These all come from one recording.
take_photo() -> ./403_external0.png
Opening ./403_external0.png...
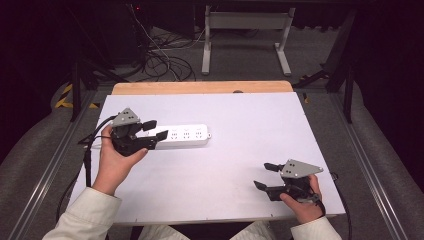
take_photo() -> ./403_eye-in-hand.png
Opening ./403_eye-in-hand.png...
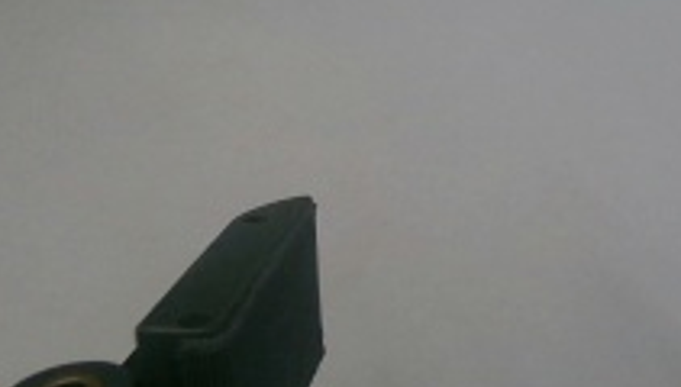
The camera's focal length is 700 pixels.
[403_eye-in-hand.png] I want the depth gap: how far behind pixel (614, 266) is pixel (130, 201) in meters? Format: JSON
{"answer_m": 0.031}
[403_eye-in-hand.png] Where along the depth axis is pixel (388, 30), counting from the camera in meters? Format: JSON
{"answer_m": 0.255}
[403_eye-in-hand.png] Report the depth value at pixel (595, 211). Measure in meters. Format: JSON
{"answer_m": 0.192}
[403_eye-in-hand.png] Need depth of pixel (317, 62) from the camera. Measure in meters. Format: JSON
{"answer_m": 0.245}
